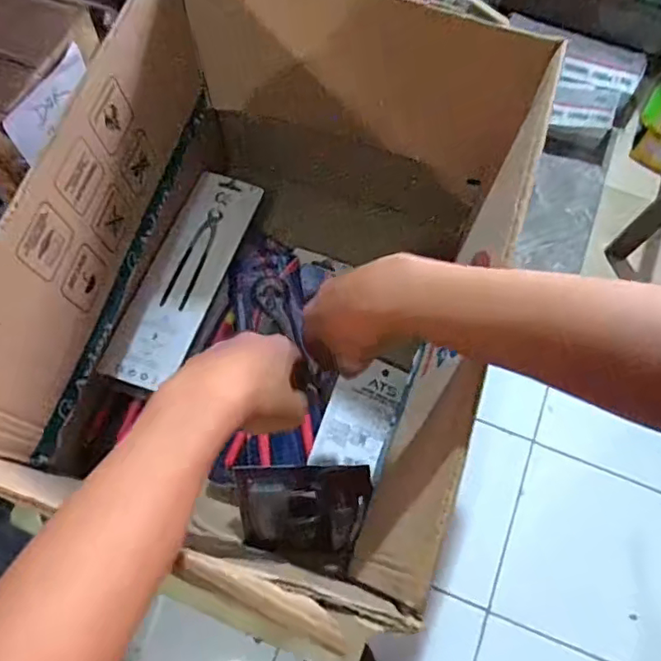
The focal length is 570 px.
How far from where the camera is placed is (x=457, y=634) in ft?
4.162

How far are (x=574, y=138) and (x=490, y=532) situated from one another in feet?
3.713

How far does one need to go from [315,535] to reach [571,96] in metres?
1.531

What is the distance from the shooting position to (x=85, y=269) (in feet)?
1.563

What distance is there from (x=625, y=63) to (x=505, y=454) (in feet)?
3.941

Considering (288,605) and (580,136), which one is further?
(580,136)

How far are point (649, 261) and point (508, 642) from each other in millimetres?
1048

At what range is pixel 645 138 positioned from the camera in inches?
63.98

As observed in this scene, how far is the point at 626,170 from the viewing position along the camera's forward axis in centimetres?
163.1

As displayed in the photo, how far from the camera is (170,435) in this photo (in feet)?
1.005

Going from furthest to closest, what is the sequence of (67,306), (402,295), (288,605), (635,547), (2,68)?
(635,547) → (2,68) → (67,306) → (402,295) → (288,605)

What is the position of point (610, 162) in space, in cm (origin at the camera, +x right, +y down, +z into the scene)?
(83.2, -49.8, 169.3)

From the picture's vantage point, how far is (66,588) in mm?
243

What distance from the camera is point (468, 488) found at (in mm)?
1362

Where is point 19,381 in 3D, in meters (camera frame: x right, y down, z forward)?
(-0.233, 0.038, 0.427)

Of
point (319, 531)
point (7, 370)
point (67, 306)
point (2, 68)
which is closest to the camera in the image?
point (7, 370)

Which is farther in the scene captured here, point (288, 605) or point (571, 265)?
point (571, 265)

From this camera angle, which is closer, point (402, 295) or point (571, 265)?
point (402, 295)

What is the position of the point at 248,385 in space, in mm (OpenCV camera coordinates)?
(-53, 35, 366)

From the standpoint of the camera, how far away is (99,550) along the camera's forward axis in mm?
257

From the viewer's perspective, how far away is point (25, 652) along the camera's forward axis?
0.739ft

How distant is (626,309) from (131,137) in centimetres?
42.0

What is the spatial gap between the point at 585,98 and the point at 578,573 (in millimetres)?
1266
